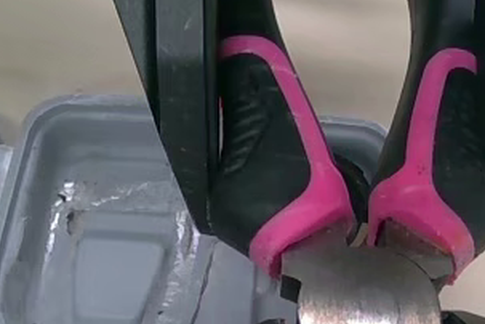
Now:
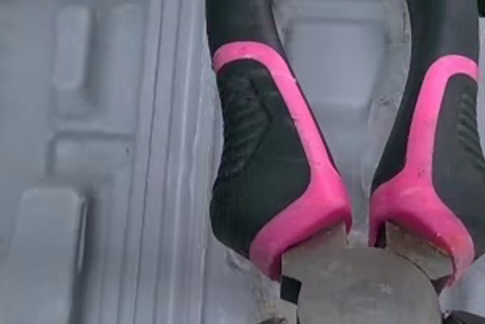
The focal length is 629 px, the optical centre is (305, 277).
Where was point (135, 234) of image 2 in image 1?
out of view
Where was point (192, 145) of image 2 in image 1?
out of view
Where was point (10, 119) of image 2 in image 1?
out of view
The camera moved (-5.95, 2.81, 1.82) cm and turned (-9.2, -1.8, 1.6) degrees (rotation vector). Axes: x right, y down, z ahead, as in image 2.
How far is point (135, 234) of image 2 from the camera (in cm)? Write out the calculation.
Same point in image 1: out of view, so can't triangulate
Depth by eye ≈ 15.2 cm
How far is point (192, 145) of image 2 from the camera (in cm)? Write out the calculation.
Same point in image 1: out of view, so can't triangulate
Depth by eye ≈ 15.9 cm
